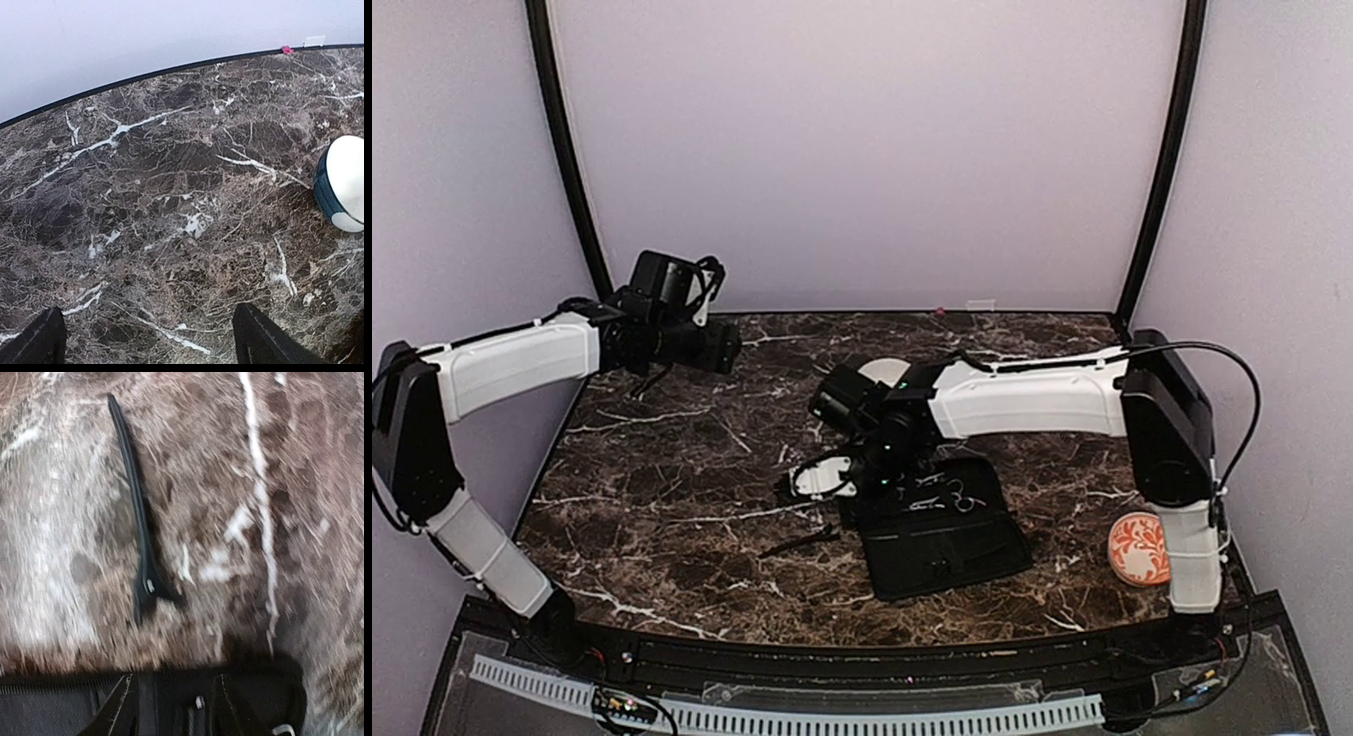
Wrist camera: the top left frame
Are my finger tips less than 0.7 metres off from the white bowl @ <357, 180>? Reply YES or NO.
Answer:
YES
